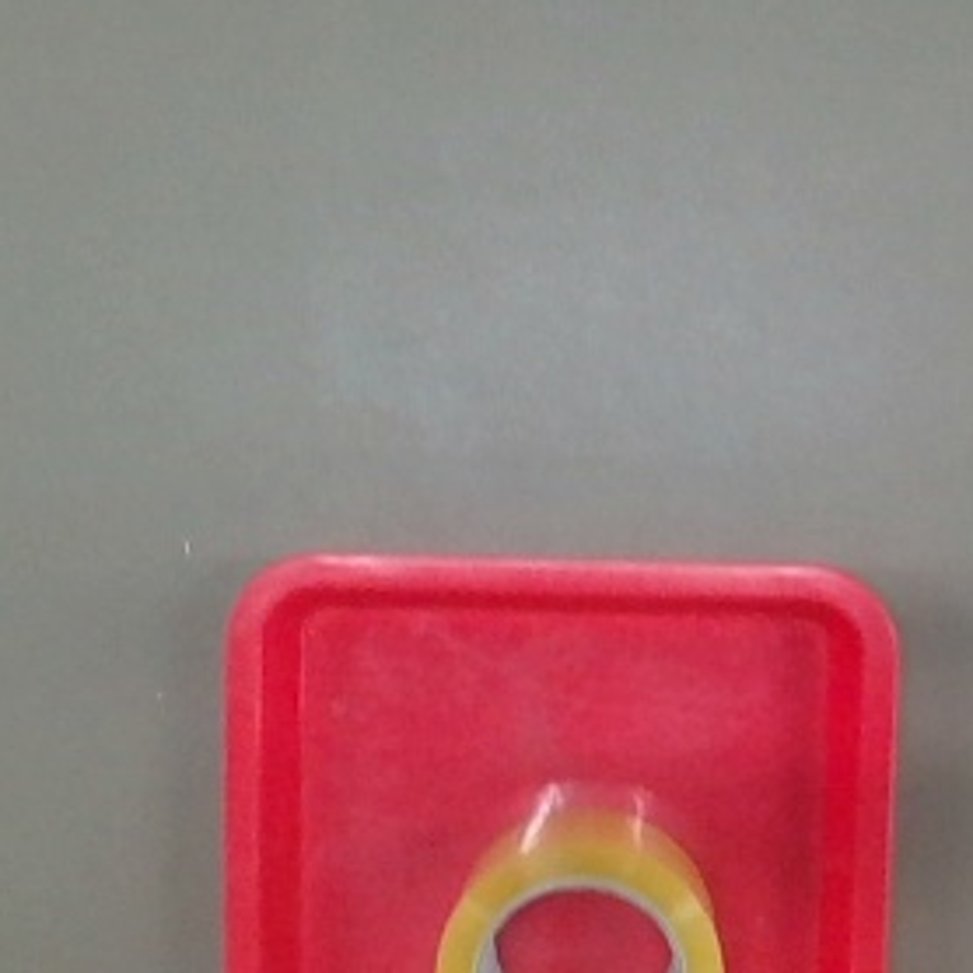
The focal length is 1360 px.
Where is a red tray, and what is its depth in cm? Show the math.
Pixel: (421, 701)
Opposite edges: (229, 954), (879, 969)
Span in pixels = √((879 − 229)² + (969 − 954)²) = 650 px
Actual span ≈ 26.1 cm
Distance from the camera = focal length × actual span ÷ span in pixels = 1360 × 26.1 ÷ 650 = 54.6 cm
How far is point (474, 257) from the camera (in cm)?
55.4
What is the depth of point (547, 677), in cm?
56.4
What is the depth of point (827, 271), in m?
0.56
